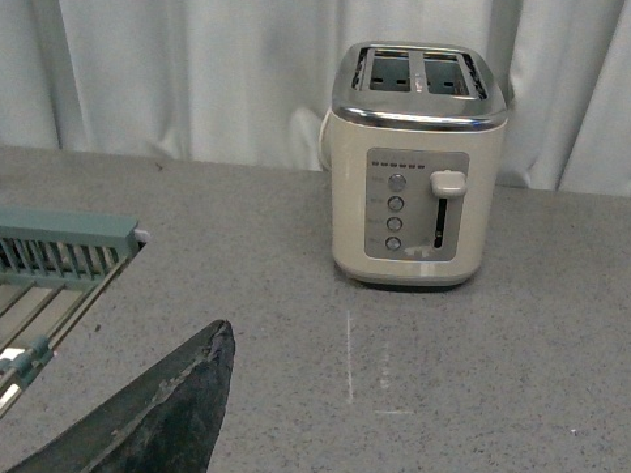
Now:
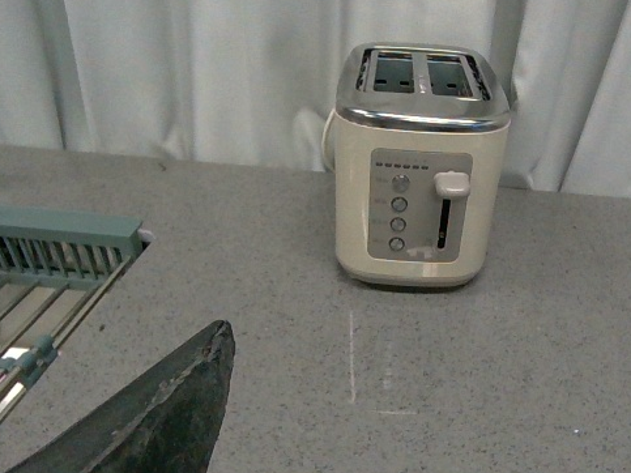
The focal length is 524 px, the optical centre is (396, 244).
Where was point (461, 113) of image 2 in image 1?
[458, 111]
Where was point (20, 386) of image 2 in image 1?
[15, 387]
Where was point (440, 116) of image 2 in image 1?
[437, 115]
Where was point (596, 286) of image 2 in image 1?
[593, 285]
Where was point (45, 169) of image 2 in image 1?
[41, 169]
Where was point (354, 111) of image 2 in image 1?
[350, 110]
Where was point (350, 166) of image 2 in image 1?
[346, 165]
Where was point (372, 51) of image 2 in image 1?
[369, 50]
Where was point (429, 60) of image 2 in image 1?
[425, 59]
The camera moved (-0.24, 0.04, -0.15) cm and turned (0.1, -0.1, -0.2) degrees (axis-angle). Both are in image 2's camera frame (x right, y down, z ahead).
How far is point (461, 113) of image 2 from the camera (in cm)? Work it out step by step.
In image 1: (458, 111)
Lens distortion: small
Corrected for the turn = (458, 111) rotated by (-0.1, 0.1, 0.2) degrees = (459, 112)
Parallax in x = 459 - 461 = -2 px, too small to triangulate
Depth ≈ 42.8 cm
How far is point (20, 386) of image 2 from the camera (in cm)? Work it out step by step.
In image 1: (15, 387)
Lens distortion: small
Corrected for the turn = (15, 387) rotated by (-0.1, 0.1, 0.2) degrees = (16, 386)
Parallax in x = 16 - 20 = -4 px, too small to triangulate
Depth ≈ 43.6 cm
